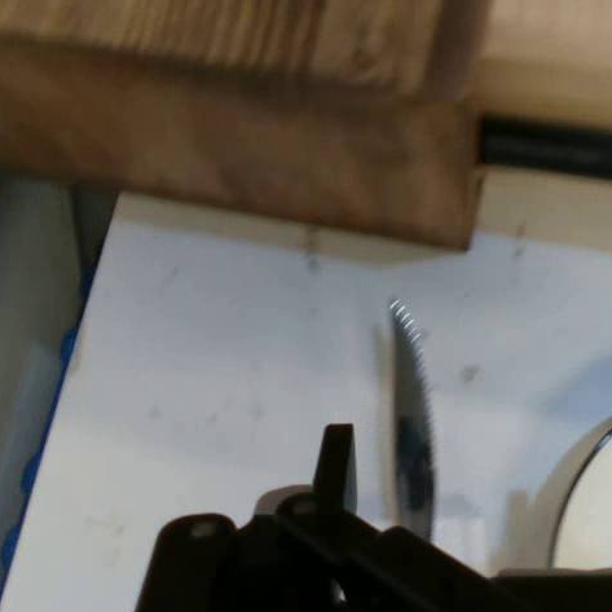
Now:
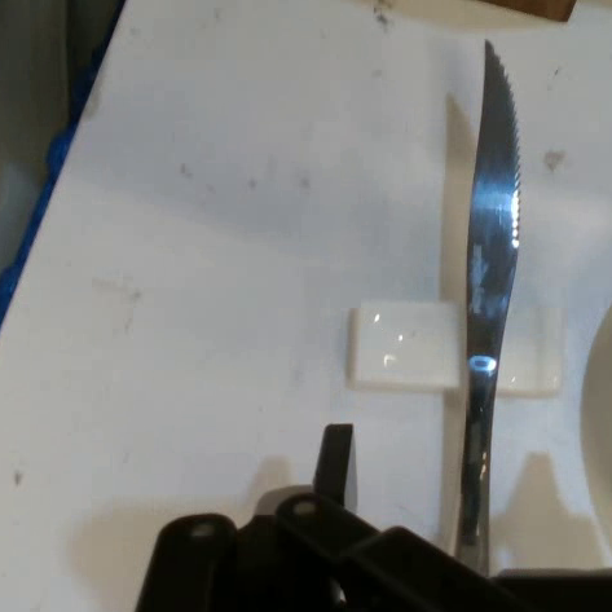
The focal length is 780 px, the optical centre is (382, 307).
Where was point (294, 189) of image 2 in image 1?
[249, 421]
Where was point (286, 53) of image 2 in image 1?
[235, 301]
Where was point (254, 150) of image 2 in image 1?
[213, 390]
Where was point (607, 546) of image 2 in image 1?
out of view
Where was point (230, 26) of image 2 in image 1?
[187, 282]
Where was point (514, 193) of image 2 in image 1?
[435, 411]
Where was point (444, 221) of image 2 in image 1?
[380, 438]
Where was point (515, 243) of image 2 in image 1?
[440, 457]
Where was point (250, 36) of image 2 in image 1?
[204, 289]
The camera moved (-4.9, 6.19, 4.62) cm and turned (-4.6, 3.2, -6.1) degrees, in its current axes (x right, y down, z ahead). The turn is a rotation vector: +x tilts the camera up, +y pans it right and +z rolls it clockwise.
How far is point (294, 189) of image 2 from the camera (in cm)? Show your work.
In image 1: (249, 421)
Lens distortion: small
Corrected for the turn = (249, 421) rotated by (4.6, -3.2, 6.1) degrees = (197, 342)
Shift in y = 342 − 189 = 153 px
Pixels from centre = 342 − 307 = 35 px
Depth = (focal length × move down − pixels from centre × move ahead) ÷ shift = (780 × 6.19 − 35 × 4.62) ÷ 153 = (4828.2 − 161.7) ÷ 153 = 4666.5 ÷ 153 = 30.5 cm
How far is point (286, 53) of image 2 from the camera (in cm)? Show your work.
In image 1: (235, 301)
Lens distortion: small
Corrected for the turn = (235, 301) rotated by (4.6, -3.2, 6.1) degrees = (193, 220)
Shift in y = 220 − 53 = 167 px
Pixels from centre = 220 − 307 = -87 px
Depth = (focal length × move down − pixels from centre × move ahead) ÷ shift = (780 × 6.19 − (-87) × 4.62) ÷ 167 = (4828.2 − (-401.94)) ÷ 167 = 5230.14 ÷ 167 = 31.3 cm
